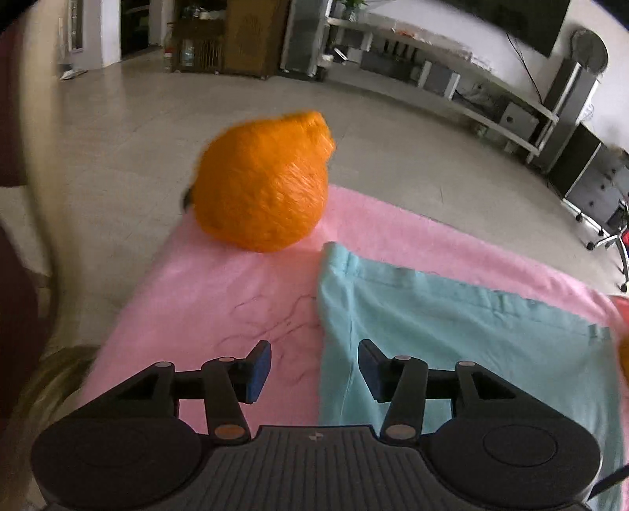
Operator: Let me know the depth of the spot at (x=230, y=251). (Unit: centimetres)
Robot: around 22.6 centimeters
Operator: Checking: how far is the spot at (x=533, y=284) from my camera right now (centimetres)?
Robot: around 27.4 centimeters
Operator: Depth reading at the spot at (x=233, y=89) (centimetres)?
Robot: around 141.8 centimeters
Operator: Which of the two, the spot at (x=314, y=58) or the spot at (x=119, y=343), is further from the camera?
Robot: the spot at (x=314, y=58)
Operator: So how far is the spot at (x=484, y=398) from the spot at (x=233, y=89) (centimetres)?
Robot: around 185.2 centimeters
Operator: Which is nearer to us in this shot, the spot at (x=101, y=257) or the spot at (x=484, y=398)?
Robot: the spot at (x=484, y=398)
